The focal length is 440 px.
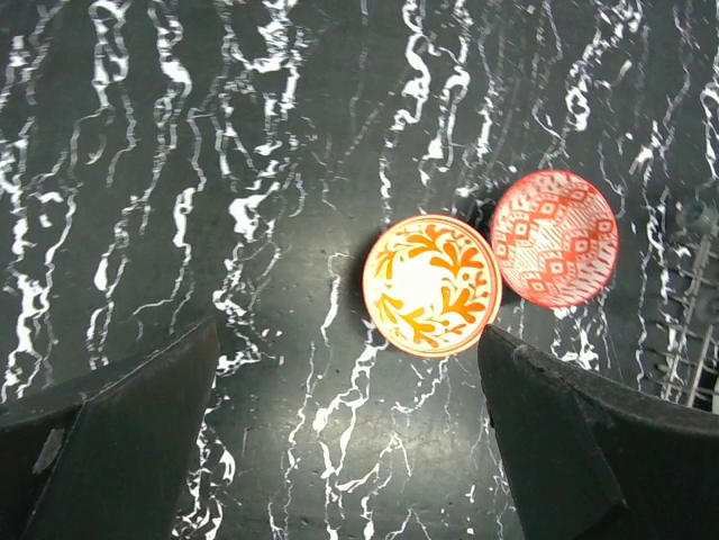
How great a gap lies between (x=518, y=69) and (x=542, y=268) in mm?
199

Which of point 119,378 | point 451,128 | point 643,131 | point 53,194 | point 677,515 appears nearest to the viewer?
point 677,515

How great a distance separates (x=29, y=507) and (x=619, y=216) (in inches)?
19.88

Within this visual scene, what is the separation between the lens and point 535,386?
3.99 inches

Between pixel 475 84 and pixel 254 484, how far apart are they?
0.424m

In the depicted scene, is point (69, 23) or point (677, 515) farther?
point (69, 23)

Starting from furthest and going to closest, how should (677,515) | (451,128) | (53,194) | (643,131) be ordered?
(643,131) > (451,128) > (53,194) > (677,515)

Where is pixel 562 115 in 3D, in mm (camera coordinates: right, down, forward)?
(212, -159, 439)

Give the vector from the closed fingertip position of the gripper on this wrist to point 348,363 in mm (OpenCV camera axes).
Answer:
(0, 63, 249)

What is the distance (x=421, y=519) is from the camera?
0.403 meters

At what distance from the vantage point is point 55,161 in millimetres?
368

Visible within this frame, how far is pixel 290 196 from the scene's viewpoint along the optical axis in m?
0.396

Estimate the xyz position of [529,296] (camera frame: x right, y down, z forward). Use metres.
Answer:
(0.150, 0.020, 0.369)

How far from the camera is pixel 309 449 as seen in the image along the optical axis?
390 mm

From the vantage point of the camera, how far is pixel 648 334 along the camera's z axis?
0.444m

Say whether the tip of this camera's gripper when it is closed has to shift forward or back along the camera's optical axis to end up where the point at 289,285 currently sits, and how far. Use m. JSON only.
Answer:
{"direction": "forward", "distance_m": 0.244}

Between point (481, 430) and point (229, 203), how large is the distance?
31.3cm

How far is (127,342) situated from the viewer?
0.371 metres

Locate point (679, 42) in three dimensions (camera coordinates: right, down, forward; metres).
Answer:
(0.348, -0.245, 0.462)

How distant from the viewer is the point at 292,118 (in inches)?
15.71

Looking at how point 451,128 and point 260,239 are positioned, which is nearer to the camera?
point 260,239

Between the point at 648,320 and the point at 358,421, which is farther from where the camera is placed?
the point at 648,320

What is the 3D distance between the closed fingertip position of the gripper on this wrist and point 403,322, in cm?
24.2

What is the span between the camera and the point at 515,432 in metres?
0.114

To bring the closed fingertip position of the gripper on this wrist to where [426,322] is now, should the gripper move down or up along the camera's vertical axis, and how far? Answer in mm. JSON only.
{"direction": "down", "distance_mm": 24}

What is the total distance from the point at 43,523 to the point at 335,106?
39.0 cm

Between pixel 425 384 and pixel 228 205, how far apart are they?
0.790ft
